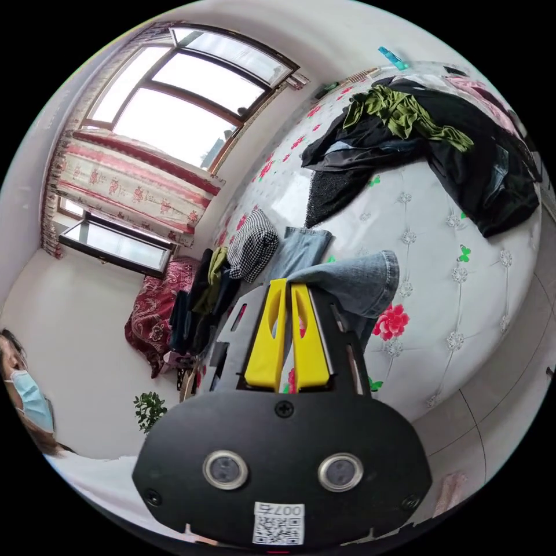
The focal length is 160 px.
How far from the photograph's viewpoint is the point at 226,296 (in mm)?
832

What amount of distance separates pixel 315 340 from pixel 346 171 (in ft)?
1.979

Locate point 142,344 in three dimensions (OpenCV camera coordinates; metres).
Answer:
(-1.313, 0.574, 1.172)

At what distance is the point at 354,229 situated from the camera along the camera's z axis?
40.1cm

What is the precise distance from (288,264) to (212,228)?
1.523 metres

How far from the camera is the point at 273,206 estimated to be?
2.718 ft

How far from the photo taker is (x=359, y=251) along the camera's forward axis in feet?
1.214

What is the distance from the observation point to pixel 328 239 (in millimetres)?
454

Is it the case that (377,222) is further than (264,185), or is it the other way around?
(264,185)

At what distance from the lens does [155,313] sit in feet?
3.860

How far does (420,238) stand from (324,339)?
1.155ft

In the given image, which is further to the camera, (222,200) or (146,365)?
(222,200)

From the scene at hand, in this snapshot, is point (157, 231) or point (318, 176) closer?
point (318, 176)

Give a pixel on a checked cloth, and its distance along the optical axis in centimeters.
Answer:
(252, 246), 64.5 centimeters

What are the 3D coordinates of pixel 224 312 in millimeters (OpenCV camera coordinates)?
(-315, 158, 902)

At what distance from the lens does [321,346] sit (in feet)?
0.235

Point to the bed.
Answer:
[463,301]

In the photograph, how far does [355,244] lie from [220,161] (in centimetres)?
166.4

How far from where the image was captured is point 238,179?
1486 mm
